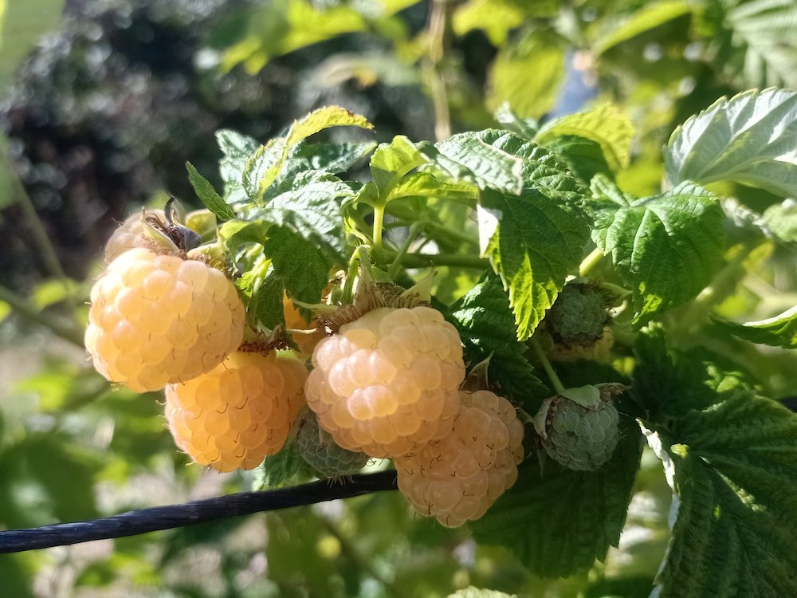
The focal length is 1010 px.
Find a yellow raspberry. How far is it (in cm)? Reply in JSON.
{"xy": [387, 380], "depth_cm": 12.8}
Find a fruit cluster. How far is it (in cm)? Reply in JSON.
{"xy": [271, 387], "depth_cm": 14.2}
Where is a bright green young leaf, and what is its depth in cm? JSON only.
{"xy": [532, 229], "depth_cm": 12.9}
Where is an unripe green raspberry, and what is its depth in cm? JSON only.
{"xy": [580, 428], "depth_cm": 13.8}
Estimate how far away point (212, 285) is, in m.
0.132
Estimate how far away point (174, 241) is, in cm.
14.0
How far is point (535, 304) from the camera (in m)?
0.132
